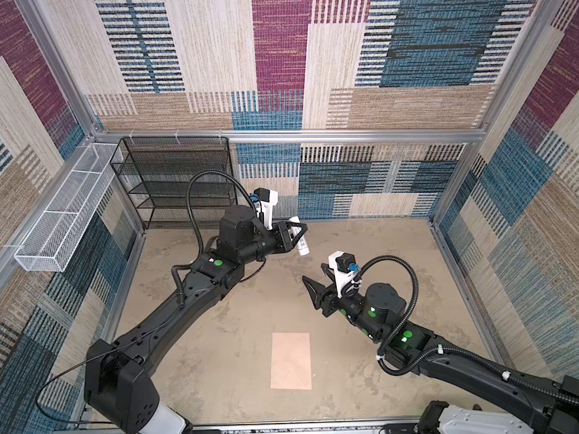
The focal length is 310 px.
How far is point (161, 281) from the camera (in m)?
1.063
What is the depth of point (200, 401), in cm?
81.7
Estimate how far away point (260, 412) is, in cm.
79.8
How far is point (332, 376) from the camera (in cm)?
85.3
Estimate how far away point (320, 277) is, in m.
1.055
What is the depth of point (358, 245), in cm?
115.2
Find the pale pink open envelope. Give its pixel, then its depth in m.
(290, 363), 0.882 m
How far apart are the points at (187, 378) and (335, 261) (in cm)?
54.8
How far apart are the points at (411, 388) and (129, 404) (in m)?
0.715
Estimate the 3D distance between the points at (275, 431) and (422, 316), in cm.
55.2
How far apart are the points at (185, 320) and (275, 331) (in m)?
0.402
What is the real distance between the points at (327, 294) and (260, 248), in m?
0.172
